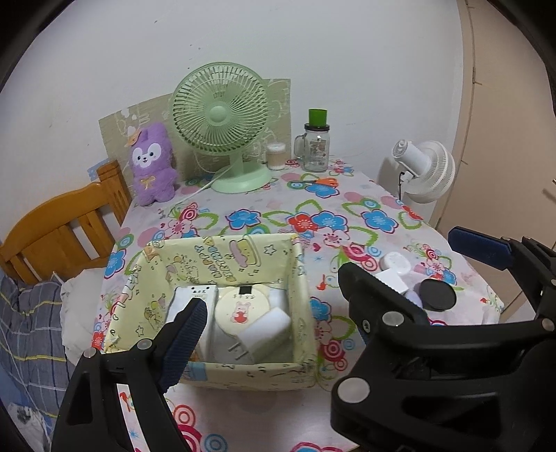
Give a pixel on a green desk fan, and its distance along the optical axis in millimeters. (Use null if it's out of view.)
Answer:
(222,122), 365 mm
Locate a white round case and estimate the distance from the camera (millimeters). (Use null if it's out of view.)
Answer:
(394,263), 306 mm
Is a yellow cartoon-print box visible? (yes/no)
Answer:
Yes.
